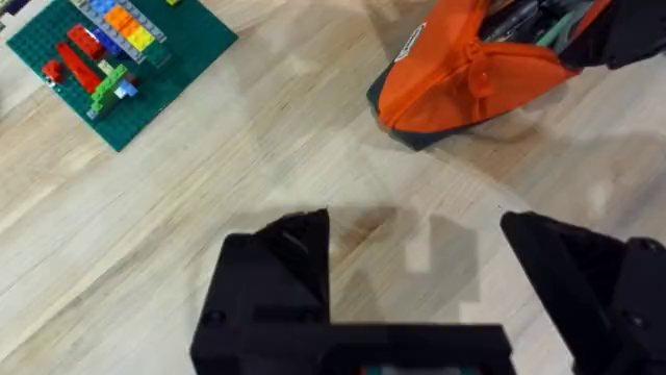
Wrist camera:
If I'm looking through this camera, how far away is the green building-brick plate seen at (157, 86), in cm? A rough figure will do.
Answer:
37 centimetres.
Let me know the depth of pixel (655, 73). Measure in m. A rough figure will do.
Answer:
0.38 metres.
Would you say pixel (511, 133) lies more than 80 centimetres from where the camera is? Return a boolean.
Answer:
False
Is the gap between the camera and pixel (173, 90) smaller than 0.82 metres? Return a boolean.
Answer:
True
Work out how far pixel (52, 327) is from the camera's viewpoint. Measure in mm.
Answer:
337 millimetres.
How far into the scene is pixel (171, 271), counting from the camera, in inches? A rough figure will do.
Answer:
14 inches.
